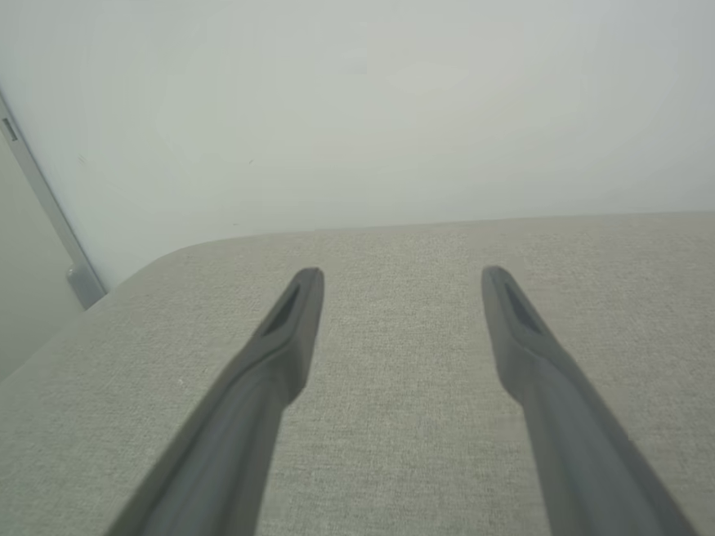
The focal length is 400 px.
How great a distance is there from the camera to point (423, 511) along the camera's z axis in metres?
0.20

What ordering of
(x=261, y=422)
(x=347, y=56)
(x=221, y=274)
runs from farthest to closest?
(x=347, y=56) → (x=221, y=274) → (x=261, y=422)

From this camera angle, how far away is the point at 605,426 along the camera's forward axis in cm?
5.7

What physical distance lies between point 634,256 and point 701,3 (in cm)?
40.2

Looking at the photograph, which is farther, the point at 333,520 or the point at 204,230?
the point at 204,230

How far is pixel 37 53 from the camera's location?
2.203ft

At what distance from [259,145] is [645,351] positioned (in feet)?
2.01

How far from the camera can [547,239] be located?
0.38 m

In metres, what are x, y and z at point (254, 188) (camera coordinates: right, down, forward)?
(-0.175, -0.138, 0.720)

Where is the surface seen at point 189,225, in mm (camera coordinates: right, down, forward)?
(-307, -79, 792)

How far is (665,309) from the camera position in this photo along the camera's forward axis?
26.4cm

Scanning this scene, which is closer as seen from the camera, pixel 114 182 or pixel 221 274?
pixel 221 274

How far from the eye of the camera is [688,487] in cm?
17.1

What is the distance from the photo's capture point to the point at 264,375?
0.08m

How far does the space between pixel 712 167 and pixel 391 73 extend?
1.687 ft

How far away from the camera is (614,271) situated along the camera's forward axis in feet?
1.04

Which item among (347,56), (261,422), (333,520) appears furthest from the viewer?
(347,56)

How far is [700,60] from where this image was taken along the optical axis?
1.534 ft

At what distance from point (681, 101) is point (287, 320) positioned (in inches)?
26.56

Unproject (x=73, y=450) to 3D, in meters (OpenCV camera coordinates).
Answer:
(-0.180, 0.116, 0.280)

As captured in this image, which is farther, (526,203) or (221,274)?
(526,203)

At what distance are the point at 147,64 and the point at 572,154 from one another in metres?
0.67

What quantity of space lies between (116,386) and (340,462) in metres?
0.20
